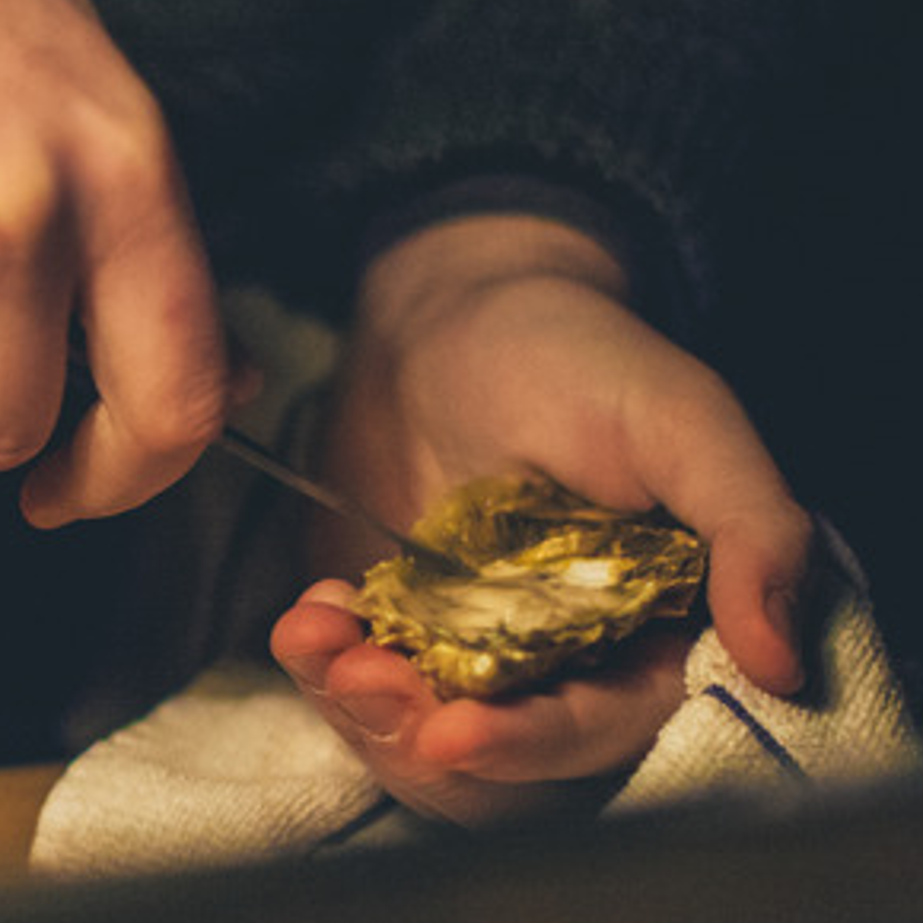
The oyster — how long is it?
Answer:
~86 mm
